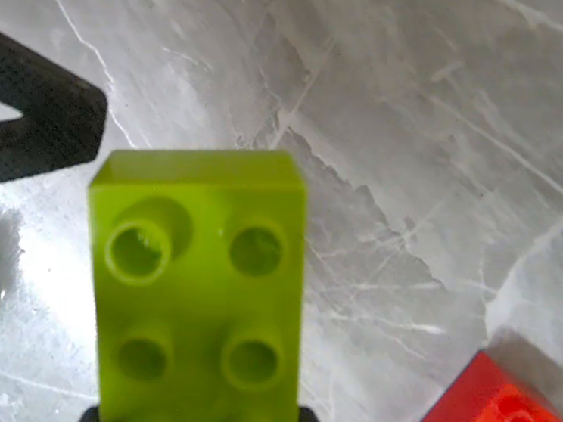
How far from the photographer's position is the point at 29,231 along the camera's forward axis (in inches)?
6.75

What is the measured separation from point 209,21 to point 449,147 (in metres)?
0.09

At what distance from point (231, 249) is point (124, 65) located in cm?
10.8

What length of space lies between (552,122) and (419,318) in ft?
0.25

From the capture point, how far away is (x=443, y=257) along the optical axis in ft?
0.63

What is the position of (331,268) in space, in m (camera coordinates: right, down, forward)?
(0.016, 0.018, 0.189)

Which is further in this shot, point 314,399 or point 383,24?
point 314,399

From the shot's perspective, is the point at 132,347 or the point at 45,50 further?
the point at 45,50

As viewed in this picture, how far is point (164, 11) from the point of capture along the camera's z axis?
0.16 meters

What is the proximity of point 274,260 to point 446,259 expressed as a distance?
0.13 m

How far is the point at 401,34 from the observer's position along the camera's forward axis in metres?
0.17

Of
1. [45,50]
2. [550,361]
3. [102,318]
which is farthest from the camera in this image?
[550,361]

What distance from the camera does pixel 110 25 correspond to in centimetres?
15.6

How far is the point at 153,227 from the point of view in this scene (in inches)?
2.74

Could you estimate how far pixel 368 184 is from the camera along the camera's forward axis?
0.598 ft

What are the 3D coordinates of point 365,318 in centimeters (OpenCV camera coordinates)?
(2.8, 3.4, 19.6)

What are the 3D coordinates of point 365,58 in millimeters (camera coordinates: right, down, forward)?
(27, -47, 170)

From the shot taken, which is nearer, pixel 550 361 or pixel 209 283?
pixel 209 283

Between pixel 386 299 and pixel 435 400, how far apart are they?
4.2 centimetres

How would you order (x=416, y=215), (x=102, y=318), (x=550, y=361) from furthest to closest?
1. (x=550, y=361)
2. (x=416, y=215)
3. (x=102, y=318)

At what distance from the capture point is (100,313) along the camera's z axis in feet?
0.24

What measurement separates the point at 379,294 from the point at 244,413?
11.9cm

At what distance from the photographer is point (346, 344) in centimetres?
19.8
